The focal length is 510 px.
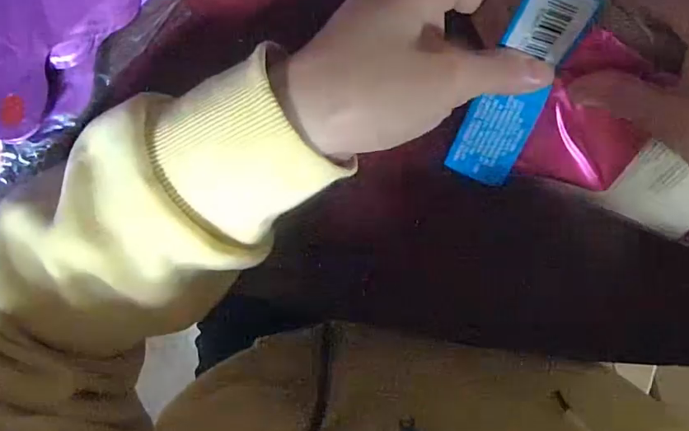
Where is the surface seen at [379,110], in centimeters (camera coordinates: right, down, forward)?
(1.1, -3.3, 15.9)

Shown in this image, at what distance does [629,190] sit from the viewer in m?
0.23

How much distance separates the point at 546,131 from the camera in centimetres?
21.2

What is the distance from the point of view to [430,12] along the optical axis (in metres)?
0.17

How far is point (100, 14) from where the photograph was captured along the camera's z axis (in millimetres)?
216

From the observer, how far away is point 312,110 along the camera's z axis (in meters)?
0.16

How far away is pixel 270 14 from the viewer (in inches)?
9.35

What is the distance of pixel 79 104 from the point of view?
232 millimetres

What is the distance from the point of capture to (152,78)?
240 millimetres

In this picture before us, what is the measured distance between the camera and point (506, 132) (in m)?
0.22
